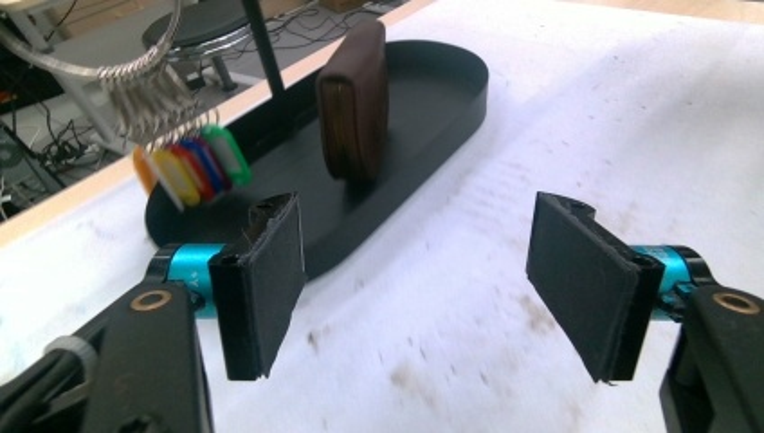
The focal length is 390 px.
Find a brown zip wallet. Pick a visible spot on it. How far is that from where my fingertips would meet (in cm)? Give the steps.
Where the fingertips would meet: at (417, 238), depth: about 11.2 cm
Brown zip wallet: at (352, 82), depth: about 21.4 cm
Forward = object depth - fingertip depth = 21.4 - 11.2 = 10.2 cm
Right of the fingertips: about -2.6 cm
Down from the fingertips: about -8.0 cm
Total distance = sqrt(forward^2 + right^2 + down^2) = sqrt(10.2^2 + (-2.6)^2 + (-8.0)^2) = 13.2 cm
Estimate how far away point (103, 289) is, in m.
0.246
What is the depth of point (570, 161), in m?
0.273
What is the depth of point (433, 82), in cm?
37.3
